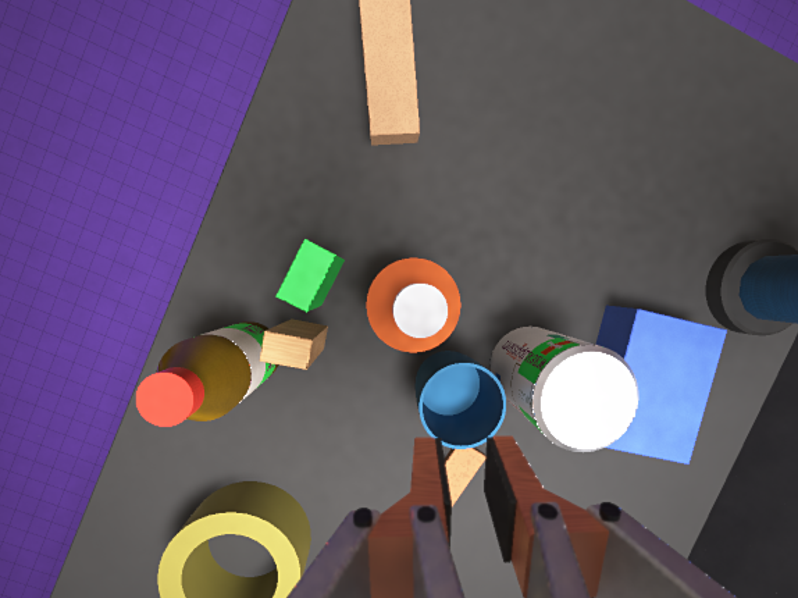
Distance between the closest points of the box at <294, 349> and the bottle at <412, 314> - 42 mm
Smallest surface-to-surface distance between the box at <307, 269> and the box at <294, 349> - 17 mm
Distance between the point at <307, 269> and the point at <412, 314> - 100 mm
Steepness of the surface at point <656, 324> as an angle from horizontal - 0°
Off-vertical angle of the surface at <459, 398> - 90°
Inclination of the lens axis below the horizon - 86°
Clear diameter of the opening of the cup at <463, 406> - 62 mm
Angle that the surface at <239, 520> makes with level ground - 2°
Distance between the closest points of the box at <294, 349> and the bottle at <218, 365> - 7 mm
